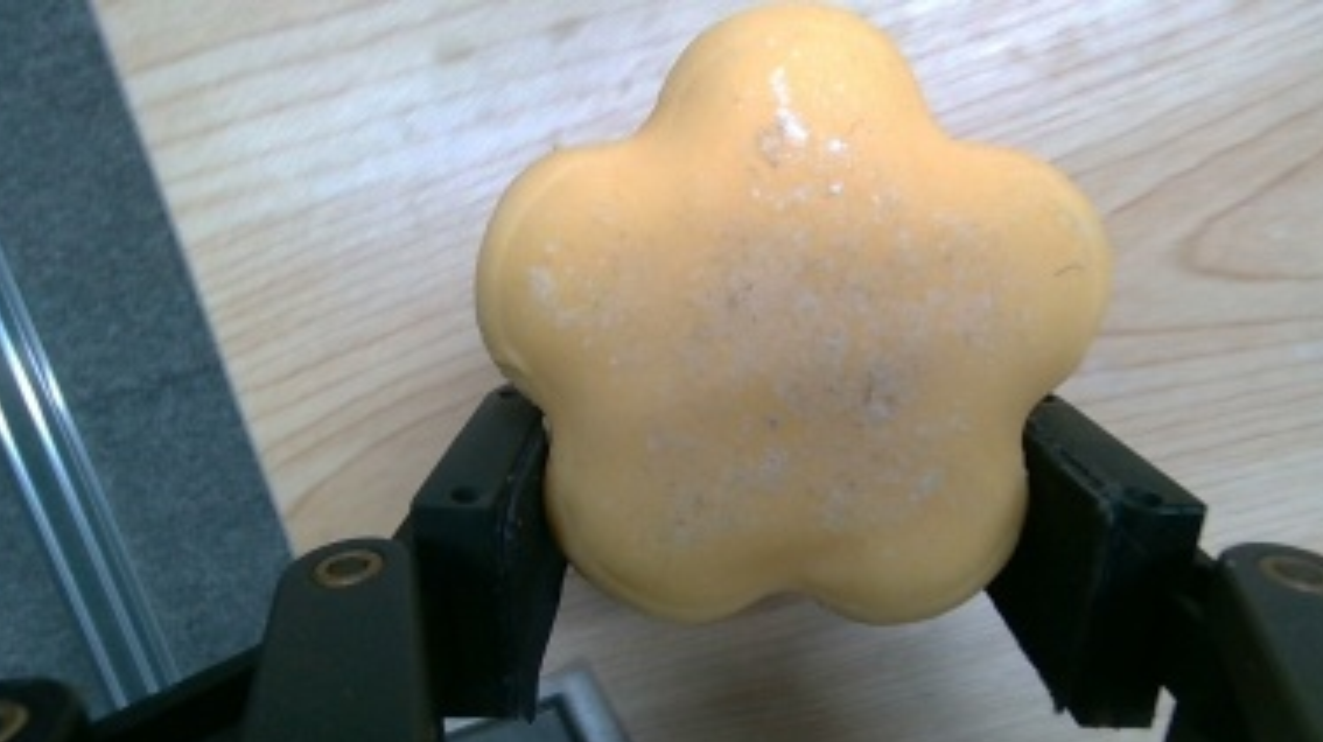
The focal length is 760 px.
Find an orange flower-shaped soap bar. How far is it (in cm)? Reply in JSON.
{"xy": [796, 316], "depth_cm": 7.2}
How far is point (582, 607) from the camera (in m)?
0.122
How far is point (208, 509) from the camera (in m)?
0.793
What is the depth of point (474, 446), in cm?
8.2
